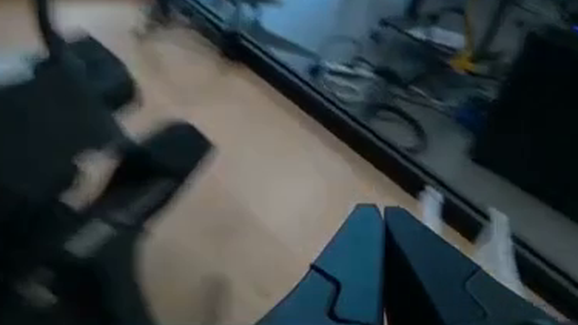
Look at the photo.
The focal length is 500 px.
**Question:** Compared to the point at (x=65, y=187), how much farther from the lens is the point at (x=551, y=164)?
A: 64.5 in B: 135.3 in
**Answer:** A

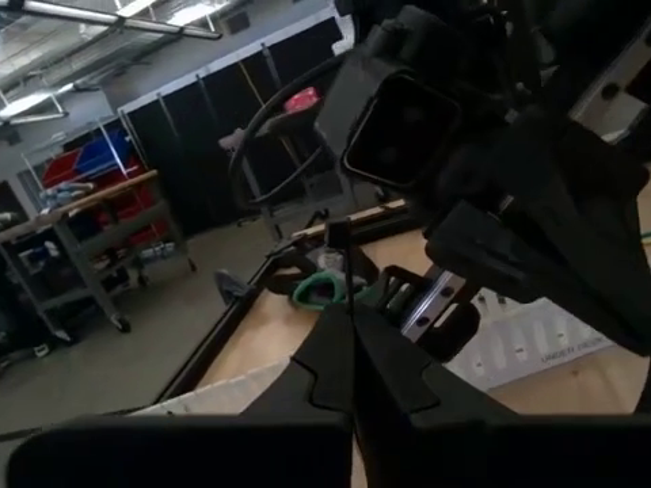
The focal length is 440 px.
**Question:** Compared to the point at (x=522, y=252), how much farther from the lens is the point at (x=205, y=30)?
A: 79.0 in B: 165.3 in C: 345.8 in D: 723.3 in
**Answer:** B

